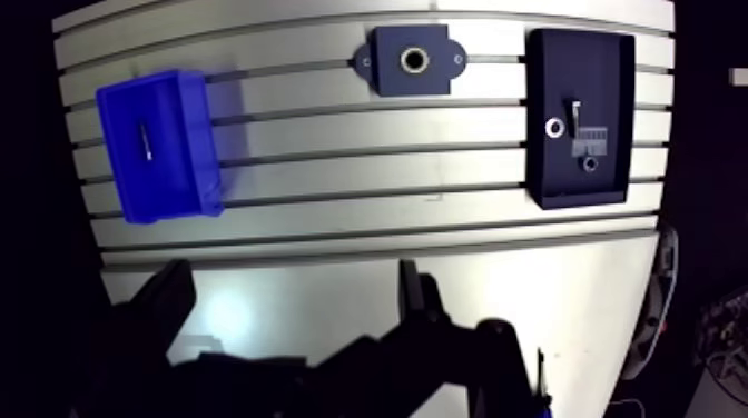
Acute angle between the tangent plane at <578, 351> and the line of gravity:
90 degrees
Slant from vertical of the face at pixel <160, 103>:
87 degrees
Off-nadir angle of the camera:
20 degrees
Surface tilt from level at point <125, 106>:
88 degrees
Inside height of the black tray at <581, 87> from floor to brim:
23 mm
